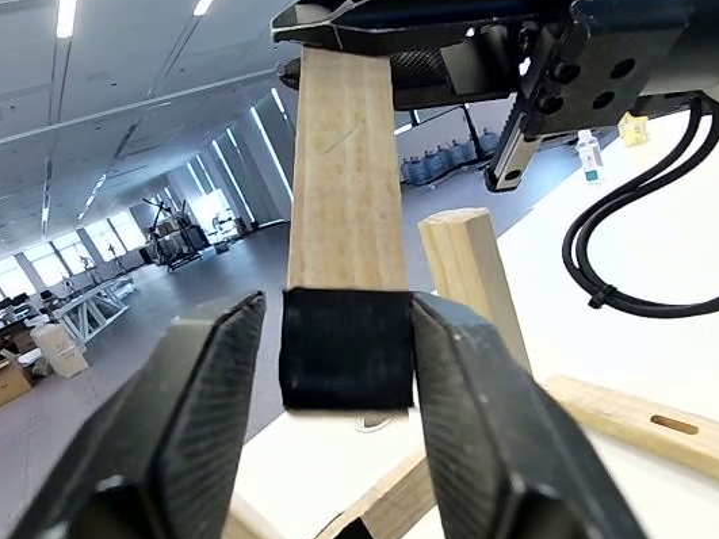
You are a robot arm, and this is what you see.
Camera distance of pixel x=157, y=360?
65 mm.
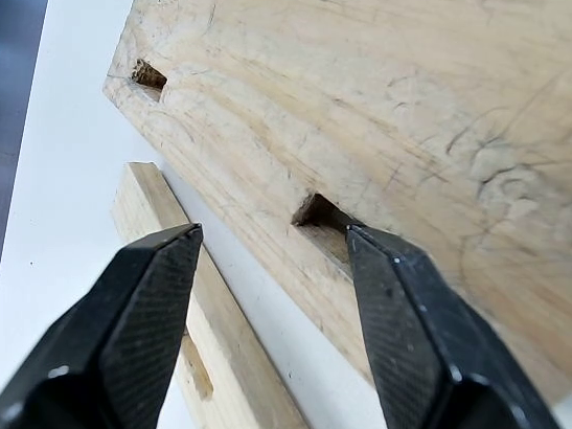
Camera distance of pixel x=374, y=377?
76 mm.
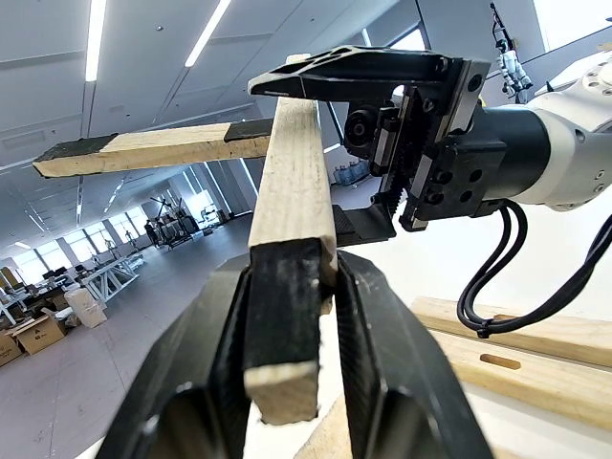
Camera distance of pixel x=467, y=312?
210 mm.
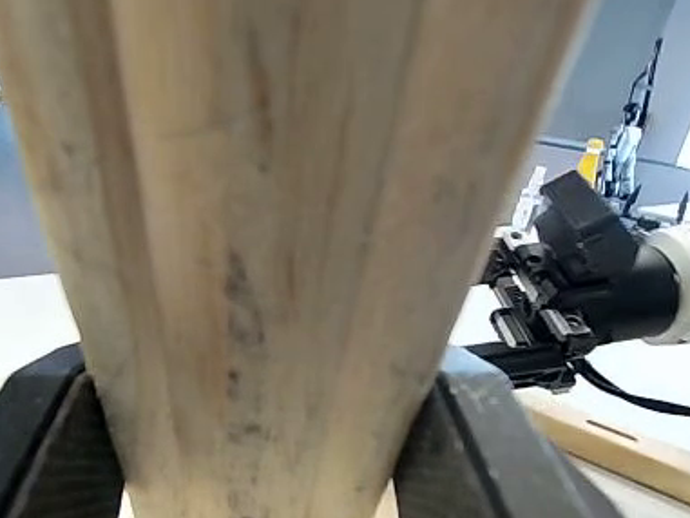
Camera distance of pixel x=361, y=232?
54 mm.
